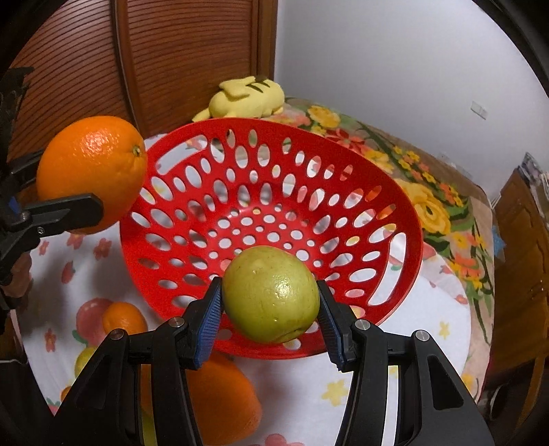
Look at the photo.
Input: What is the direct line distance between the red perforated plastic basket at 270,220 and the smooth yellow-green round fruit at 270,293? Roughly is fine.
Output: Roughly 18cm.
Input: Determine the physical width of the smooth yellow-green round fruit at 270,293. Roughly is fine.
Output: Roughly 4cm.
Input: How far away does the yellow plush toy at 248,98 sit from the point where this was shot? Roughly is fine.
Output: Roughly 81cm.
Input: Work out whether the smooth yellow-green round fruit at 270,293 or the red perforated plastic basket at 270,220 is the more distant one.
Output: The red perforated plastic basket.
